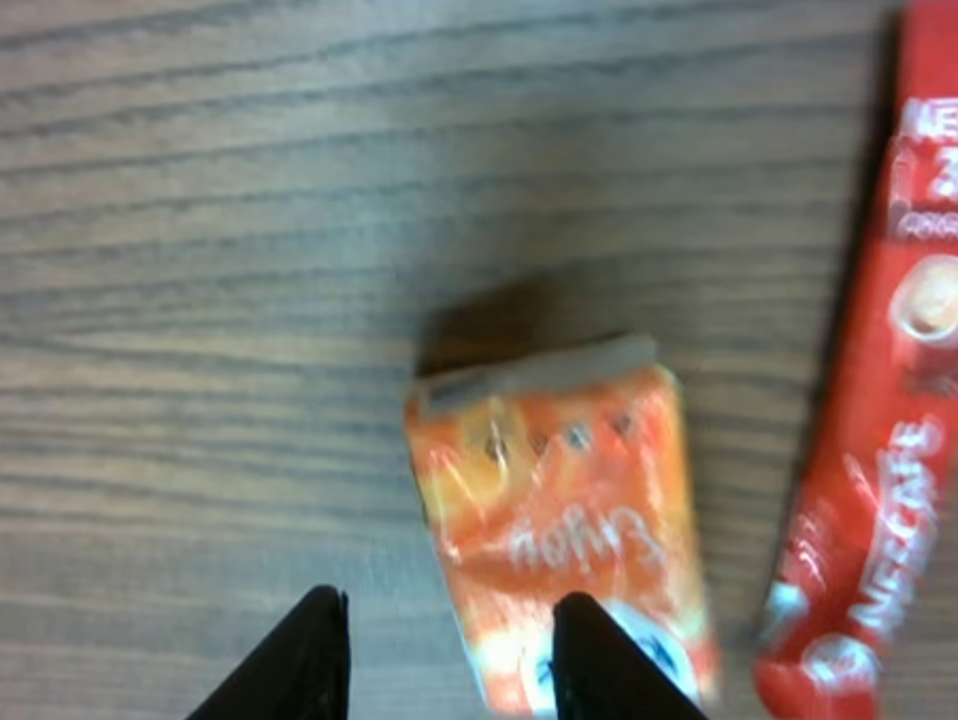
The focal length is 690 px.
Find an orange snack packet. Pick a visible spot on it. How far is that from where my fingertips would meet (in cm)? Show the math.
Where the fingertips would meet: pixel (456, 625), depth ≈ 9.5 cm
Orange snack packet: pixel (546, 437), depth ≈ 11.9 cm
Forward = object depth − fingertip depth = 11.9 − 9.5 = 2.4 cm
Right of the fingertips ≈ 1.5 cm
Down from the fingertips ≈ -2.4 cm
Distance = √(forward² + right² + down²) = √(2.4² + 1.5² + (-2.4)²) = 3.7 cm
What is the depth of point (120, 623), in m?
0.177
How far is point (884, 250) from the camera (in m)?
0.134
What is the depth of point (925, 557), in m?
0.161
